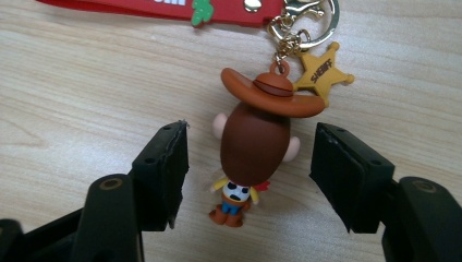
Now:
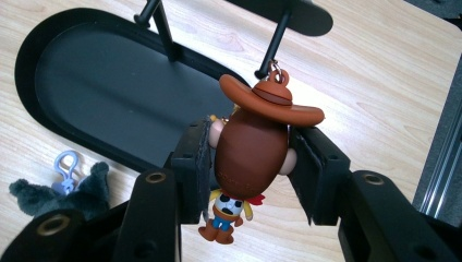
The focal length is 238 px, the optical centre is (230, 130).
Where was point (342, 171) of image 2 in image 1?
on the gripper
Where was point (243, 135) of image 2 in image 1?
moved
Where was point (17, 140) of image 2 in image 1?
out of view
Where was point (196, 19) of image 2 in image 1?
out of view
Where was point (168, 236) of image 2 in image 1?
on the gripper
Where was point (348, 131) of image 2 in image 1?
out of view
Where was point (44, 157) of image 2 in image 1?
out of view
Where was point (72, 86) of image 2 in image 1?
out of view
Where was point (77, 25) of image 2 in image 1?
out of view
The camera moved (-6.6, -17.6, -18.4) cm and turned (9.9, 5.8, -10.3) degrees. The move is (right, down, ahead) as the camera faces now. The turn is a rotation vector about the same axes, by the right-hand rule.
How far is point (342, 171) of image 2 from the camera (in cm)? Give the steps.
In image 1: it moves with the camera, so can't triangulate
Depth by eye: about 7.4 cm
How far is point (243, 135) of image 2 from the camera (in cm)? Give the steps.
In image 1: it moved, so can't triangulate
Depth by eye: about 8.8 cm
